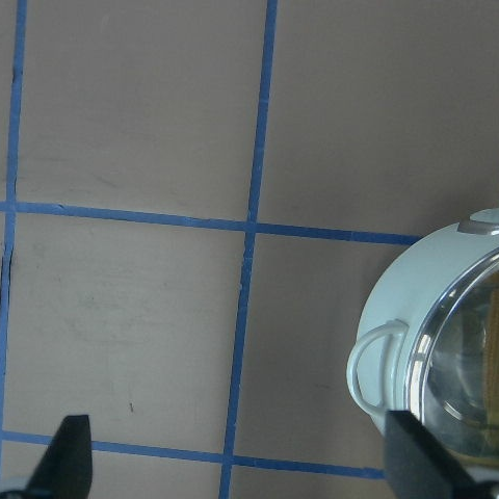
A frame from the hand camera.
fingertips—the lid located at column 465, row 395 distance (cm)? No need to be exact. about 37 cm
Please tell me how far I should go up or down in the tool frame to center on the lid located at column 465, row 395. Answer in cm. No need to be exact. down 10 cm
